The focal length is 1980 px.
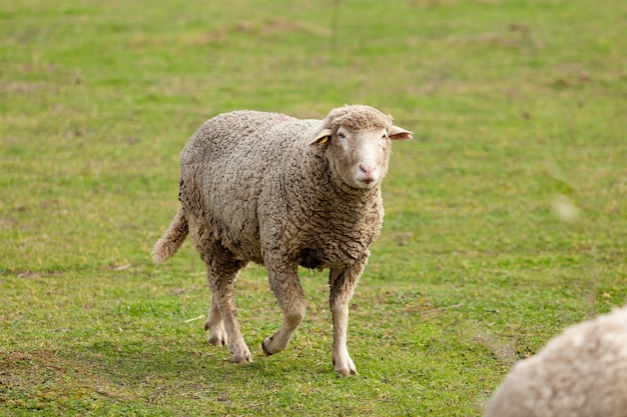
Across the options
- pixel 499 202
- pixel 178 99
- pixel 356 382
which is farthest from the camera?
pixel 178 99

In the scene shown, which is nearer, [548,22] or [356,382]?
[356,382]

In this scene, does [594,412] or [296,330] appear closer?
[594,412]

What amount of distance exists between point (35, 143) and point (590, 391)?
20749 mm

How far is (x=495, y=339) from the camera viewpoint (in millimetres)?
14953

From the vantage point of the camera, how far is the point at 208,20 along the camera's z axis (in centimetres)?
4147

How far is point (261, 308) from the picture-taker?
1656 cm

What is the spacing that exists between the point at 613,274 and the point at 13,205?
299 inches

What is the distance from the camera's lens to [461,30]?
41125 mm

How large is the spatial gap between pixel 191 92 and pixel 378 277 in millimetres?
14590

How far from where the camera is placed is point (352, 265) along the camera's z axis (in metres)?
13.5

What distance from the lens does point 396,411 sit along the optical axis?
12.1 metres

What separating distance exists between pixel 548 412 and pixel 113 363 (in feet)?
20.4

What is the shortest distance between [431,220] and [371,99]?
402 inches

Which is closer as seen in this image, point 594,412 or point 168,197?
point 594,412

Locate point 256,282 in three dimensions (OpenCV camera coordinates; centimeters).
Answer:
(-52, 68, 1816)

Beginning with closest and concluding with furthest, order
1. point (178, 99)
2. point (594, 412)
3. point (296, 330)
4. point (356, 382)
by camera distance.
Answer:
point (594, 412), point (356, 382), point (296, 330), point (178, 99)

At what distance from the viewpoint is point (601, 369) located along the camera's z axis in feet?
24.9

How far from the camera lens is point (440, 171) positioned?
25.8m

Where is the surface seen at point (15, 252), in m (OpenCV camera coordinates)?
(-2.91, 0.43, 19.31)

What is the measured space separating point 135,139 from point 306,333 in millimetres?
13348

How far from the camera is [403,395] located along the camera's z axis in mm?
12625

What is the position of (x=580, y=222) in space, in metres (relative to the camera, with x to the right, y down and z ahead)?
(2.91, 0.15, 21.56)
